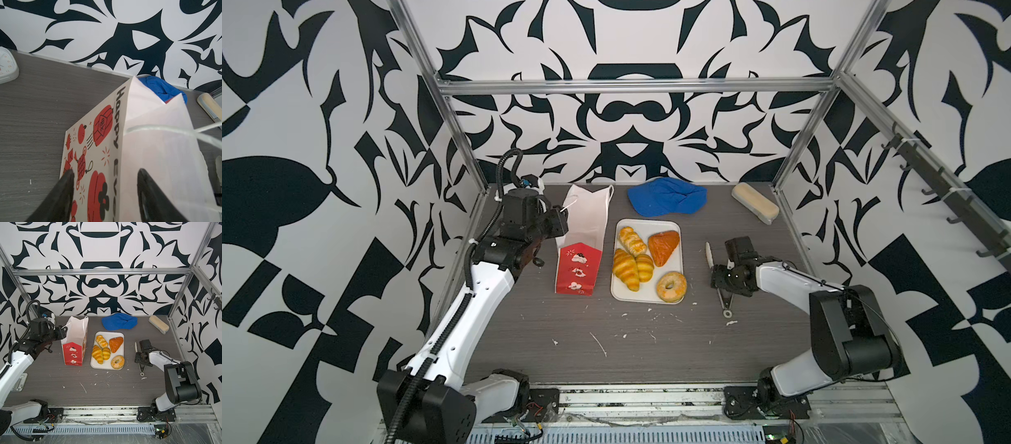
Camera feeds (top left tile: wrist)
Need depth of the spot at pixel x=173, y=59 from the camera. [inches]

About 21.6 inches.

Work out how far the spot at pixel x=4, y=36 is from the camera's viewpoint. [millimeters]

About 393 millimeters.

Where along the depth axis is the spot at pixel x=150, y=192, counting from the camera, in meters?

About 0.067 meters.

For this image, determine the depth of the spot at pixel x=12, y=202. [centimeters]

About 26.2 centimeters.

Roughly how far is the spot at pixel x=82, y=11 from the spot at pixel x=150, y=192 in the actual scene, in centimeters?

About 44.7 centimeters.

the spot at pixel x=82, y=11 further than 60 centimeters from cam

Nope.

